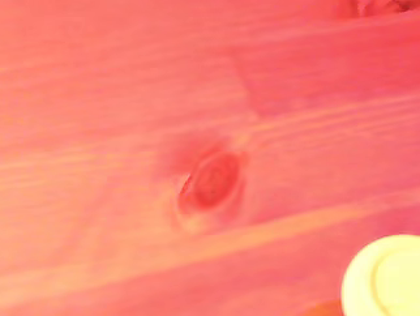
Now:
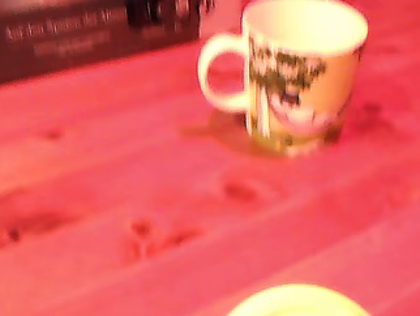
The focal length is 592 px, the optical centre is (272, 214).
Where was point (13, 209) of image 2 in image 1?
out of view
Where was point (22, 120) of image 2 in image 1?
out of view
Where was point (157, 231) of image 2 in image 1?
out of view
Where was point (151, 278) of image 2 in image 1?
[368, 40]
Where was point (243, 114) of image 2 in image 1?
out of view
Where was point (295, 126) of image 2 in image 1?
out of view
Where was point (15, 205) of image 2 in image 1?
out of view
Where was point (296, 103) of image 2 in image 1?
out of view
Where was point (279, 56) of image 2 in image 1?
out of view
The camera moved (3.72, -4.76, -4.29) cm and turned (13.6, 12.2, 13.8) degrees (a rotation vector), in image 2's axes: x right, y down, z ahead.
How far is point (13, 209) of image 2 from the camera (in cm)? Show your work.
Match in image 1: out of view, so can't triangulate
Estimated depth ≈ 33.9 cm
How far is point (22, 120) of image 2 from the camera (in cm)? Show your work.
Match in image 1: out of view, so can't triangulate
Estimated depth ≈ 40.1 cm
